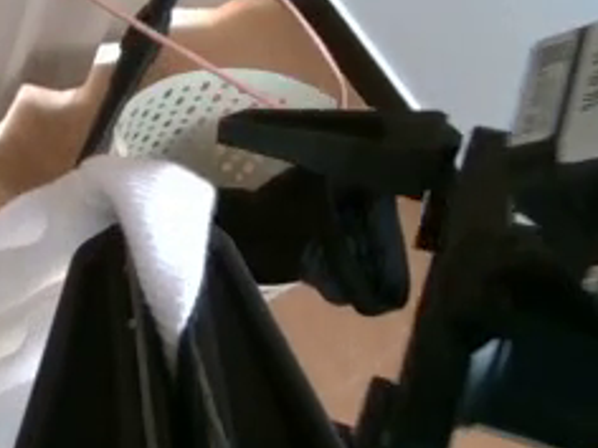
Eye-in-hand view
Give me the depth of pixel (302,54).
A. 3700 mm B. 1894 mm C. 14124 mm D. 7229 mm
B.
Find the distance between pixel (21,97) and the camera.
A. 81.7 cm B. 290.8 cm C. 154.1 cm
C.
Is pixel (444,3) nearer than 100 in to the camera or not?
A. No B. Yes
B.
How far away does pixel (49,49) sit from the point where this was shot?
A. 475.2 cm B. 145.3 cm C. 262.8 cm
B.
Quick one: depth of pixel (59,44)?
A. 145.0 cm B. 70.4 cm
A.
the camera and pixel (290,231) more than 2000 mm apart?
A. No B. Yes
A.
